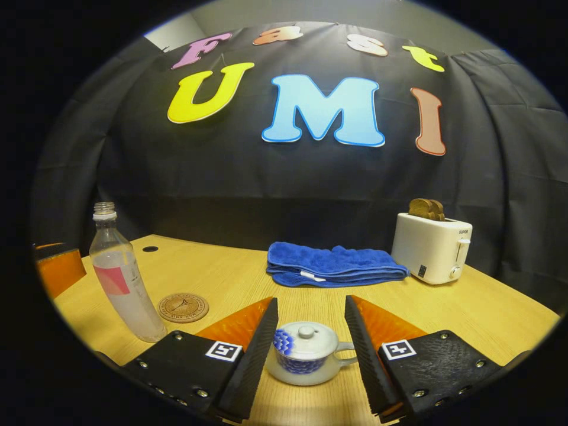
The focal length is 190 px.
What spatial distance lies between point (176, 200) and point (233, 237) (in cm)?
26.0

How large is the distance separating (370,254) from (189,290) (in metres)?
0.457

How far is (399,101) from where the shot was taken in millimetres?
467

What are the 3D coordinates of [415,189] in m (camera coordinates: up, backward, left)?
(0.091, -0.504, -0.423)

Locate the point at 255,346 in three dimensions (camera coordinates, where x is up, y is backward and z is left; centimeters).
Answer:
(-7.7, -7.5, 1.8)

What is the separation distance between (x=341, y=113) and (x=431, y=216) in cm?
43.3

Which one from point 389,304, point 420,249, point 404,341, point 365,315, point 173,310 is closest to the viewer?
point 404,341

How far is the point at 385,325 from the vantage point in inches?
3.16

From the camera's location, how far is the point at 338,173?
0.524m

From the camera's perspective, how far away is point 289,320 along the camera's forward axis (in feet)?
0.790

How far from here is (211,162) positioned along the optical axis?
558 mm

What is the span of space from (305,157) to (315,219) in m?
0.210

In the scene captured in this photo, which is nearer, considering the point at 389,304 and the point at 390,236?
the point at 389,304

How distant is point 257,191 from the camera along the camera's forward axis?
556 mm

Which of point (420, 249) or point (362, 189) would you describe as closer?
point (420, 249)

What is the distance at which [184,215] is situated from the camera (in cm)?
60.1

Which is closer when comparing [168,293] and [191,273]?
[168,293]

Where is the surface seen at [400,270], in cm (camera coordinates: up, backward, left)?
(-15.1, -35.4, -26.3)

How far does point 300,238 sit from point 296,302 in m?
0.284

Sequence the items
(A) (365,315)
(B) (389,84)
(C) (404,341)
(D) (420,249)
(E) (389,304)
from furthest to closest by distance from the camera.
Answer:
(B) (389,84) > (D) (420,249) > (E) (389,304) > (A) (365,315) > (C) (404,341)

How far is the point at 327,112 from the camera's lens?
0.504 meters

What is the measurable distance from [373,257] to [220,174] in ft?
1.706

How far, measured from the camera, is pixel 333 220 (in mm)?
546
